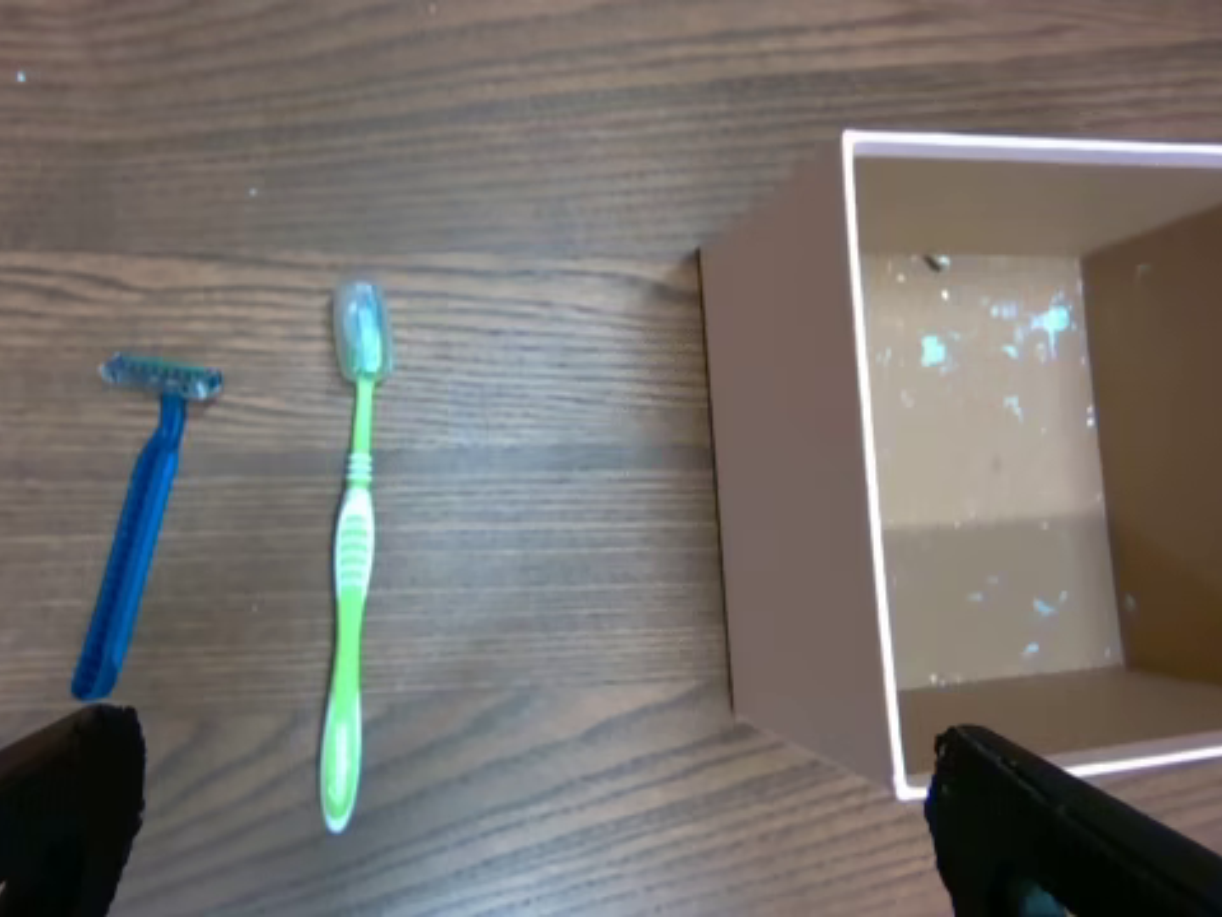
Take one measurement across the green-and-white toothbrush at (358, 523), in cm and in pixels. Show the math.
Physical size: about 18.1 cm
Edge pixels: (350, 816), (365, 284)
Apparent size = sqrt((365 - 350)^2 + (816 - 284)^2) = 532 px
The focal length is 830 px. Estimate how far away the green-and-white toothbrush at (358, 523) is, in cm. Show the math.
Depth = focal length * physical size / apparent size = 830 * 18.1 / 532 = 28.2 cm
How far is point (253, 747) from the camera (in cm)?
28.2
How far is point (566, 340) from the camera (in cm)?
31.6
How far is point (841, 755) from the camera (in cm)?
24.1
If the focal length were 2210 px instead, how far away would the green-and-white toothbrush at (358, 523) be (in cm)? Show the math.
Depth = focal length * physical size / apparent size = 2210 * 18.1 / 532 = 75.2 cm
